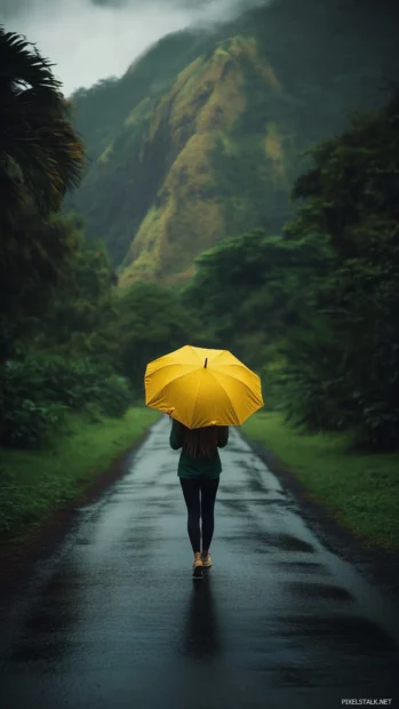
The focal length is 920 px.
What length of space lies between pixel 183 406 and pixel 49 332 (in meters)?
33.0

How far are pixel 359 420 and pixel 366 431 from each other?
1.96 feet

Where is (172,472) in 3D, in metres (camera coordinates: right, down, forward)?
(-0.57, 2.45, 19.02)

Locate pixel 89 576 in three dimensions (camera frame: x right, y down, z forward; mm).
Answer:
(-996, 2018, 8328)

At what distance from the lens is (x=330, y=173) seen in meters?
27.8

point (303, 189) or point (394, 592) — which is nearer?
point (394, 592)

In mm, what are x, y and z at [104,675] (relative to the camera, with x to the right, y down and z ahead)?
(-553, 1869, 5348)

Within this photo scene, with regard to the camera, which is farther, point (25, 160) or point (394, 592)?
point (25, 160)

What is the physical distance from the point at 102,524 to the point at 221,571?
3394 mm

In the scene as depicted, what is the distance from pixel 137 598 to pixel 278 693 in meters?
2.59

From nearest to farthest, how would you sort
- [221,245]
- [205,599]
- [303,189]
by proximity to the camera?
[205,599]
[303,189]
[221,245]

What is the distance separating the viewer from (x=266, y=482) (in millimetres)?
17312

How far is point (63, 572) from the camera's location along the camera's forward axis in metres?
8.57

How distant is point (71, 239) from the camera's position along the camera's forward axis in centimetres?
2845

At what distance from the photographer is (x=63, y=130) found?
14234mm

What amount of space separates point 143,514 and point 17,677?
24.1 feet

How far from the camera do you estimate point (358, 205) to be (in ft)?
88.8

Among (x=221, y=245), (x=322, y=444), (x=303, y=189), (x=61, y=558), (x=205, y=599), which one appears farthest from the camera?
(x=221, y=245)

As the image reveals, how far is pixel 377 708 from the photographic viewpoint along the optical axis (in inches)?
187

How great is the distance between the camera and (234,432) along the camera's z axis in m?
37.1

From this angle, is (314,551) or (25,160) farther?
(25,160)

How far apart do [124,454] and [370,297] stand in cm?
801

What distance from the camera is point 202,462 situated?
830 cm
